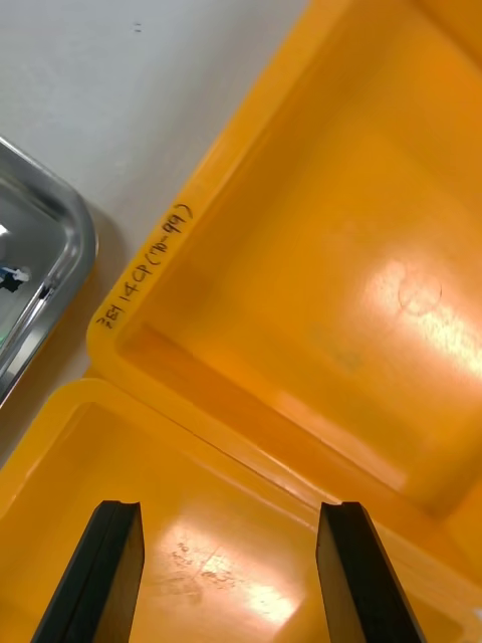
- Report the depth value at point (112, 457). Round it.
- Approximately 30cm
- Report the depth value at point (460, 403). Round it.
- Approximately 31cm
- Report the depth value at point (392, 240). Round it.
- Approximately 28cm
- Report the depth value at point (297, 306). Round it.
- Approximately 28cm
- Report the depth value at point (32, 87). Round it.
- Approximately 24cm
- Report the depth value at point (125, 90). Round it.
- Approximately 25cm
